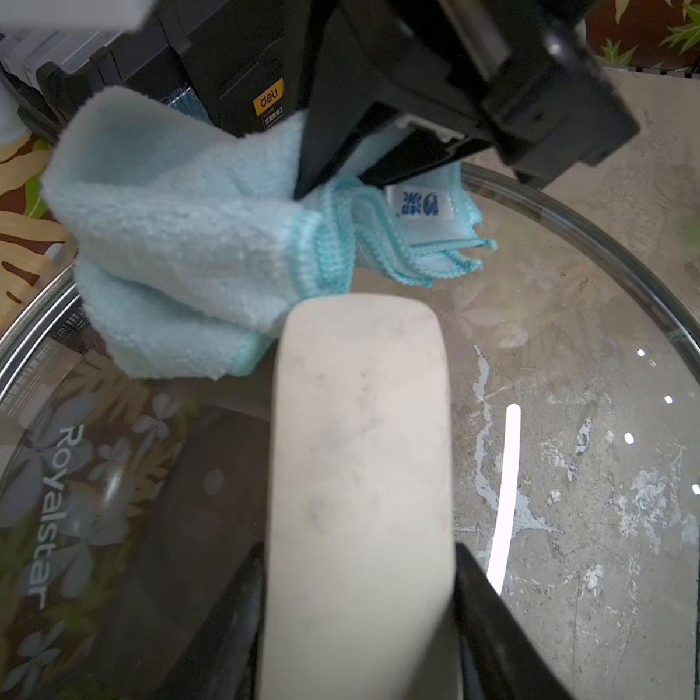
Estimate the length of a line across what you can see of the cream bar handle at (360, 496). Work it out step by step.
True span ≈ 3.7 cm
Edge pixels: (268, 496), (452, 496)
Span in pixels = 452 − 268 = 184 px
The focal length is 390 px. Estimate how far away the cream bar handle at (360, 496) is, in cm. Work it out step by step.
Distance from the camera = focal length × true span ÷ span in pixels = 390 × 3.7 ÷ 184 = 7.8 cm
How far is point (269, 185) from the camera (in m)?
0.125
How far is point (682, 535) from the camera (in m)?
0.311
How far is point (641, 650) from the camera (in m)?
0.286
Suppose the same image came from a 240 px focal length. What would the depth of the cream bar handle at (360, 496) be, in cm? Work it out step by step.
Distance from the camera = focal length × true span ÷ span in pixels = 240 × 3.7 ÷ 184 = 4.8 cm
